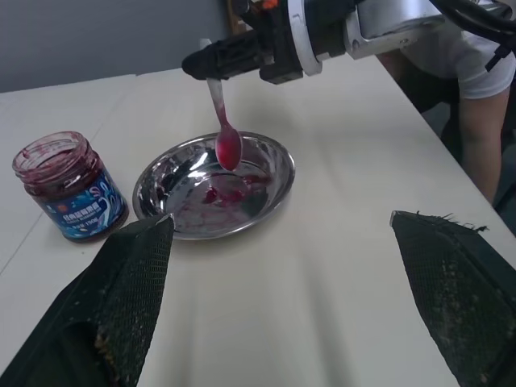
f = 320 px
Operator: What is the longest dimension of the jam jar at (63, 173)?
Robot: End to end, the jam jar at (63, 173) spans about 87 millimeters.
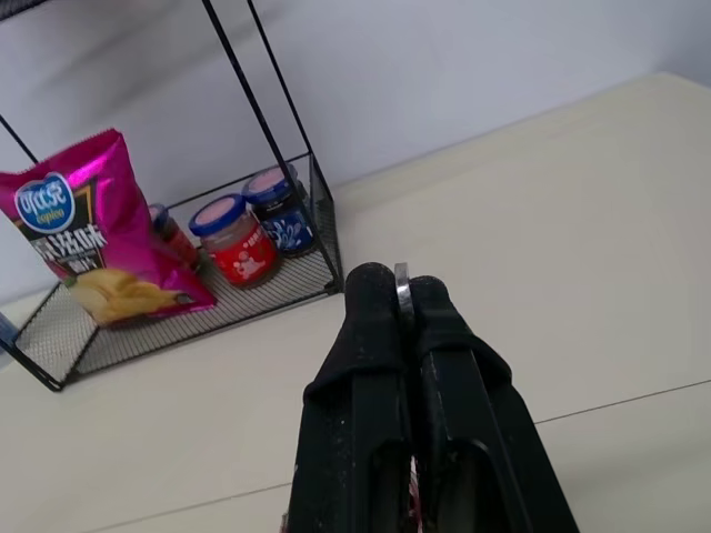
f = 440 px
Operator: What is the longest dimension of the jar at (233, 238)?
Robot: End to end, the jar at (233, 238) spans about 93 millimeters.
